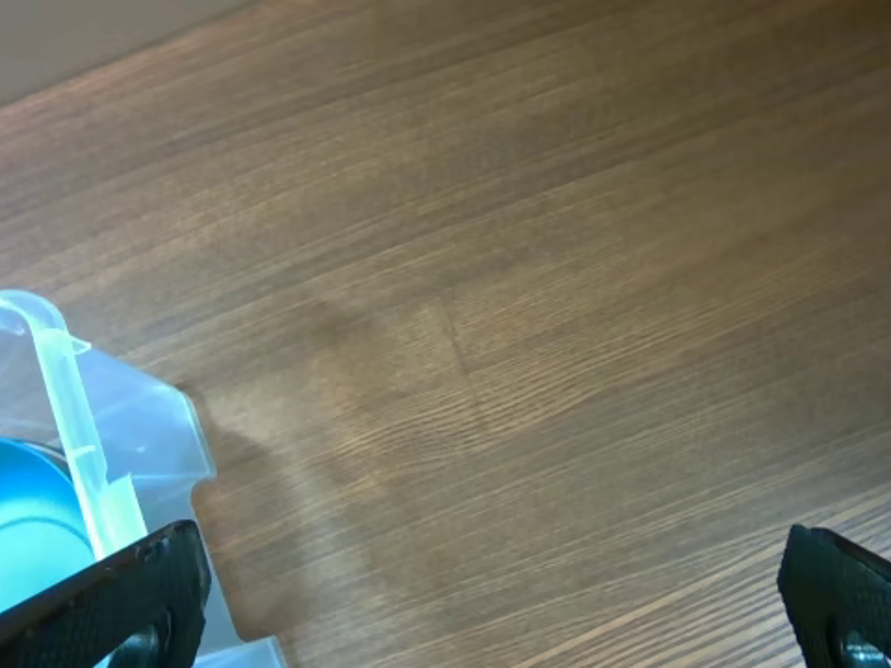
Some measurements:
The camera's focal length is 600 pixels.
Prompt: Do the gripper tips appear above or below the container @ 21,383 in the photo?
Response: below

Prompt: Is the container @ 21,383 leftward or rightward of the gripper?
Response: left

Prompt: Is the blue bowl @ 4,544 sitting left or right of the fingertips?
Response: left

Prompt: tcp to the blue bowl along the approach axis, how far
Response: 18.4 centimeters

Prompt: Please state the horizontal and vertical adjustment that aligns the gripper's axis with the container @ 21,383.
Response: 25.6 centimeters left, 8.2 centimeters down

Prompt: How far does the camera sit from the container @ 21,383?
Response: 31.1 centimeters

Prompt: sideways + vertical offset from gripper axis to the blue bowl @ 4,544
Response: 28.7 centimeters left, 17.9 centimeters down

